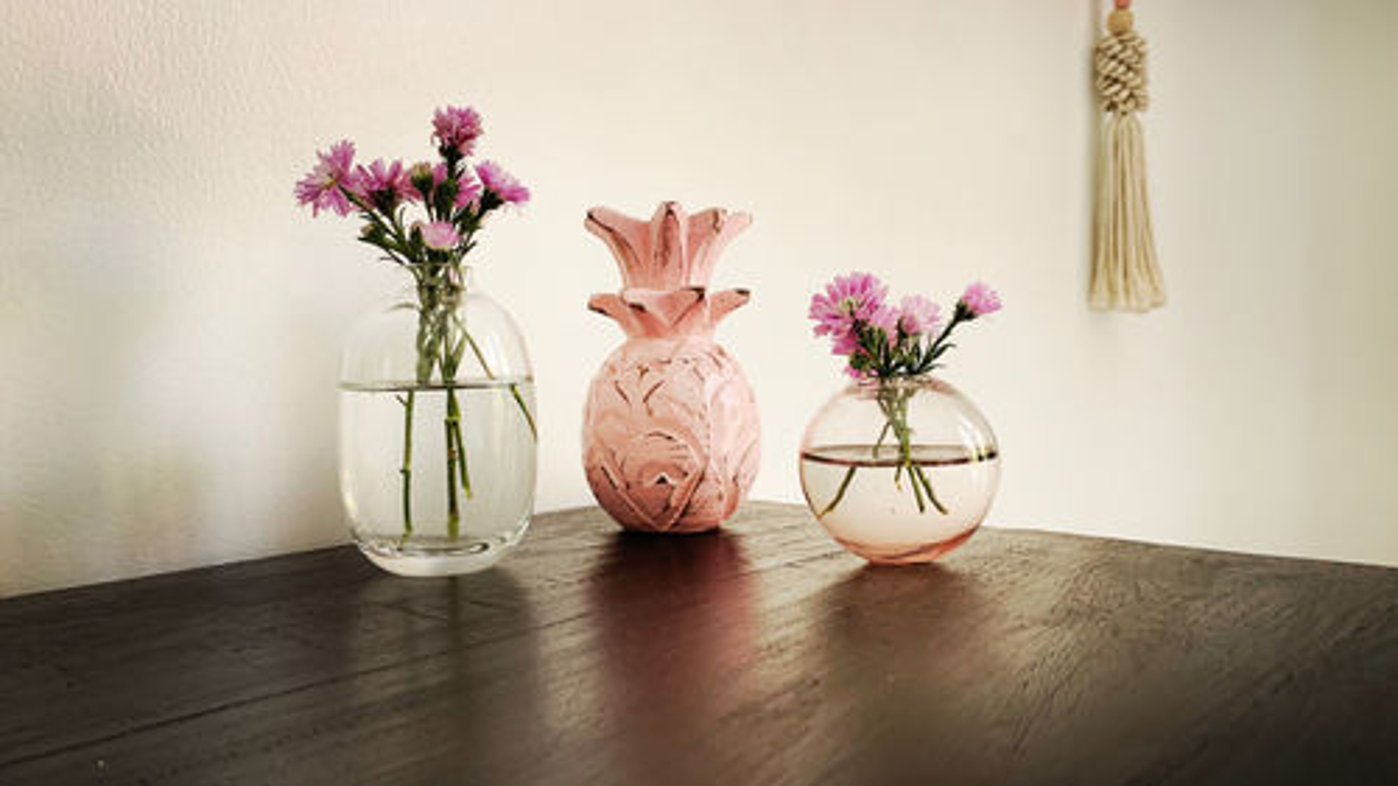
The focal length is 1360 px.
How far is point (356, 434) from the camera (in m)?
0.656
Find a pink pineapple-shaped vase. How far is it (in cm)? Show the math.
Location: (669, 379)
Edge pixels: (666, 202), (672, 530)
Apparent size = √((672 − 666)² + (530 − 202)²) = 328 px
Real size ≈ 18.9 cm
Depth = focal length × real size ÷ apparent size = 1360 × 18.9 ÷ 328 = 78.4 cm
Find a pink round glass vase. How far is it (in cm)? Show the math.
Location: (898, 468)
Edge pixels: (801, 462), (999, 474)
Apparent size = √((999 − 801)² + (474 − 462)²) = 198 px
Real size ≈ 10.0 cm
Depth = focal length × real size ÷ apparent size = 1360 × 10.0 ÷ 198 = 68.7 cm
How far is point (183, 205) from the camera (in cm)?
70.9
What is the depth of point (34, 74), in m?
0.653
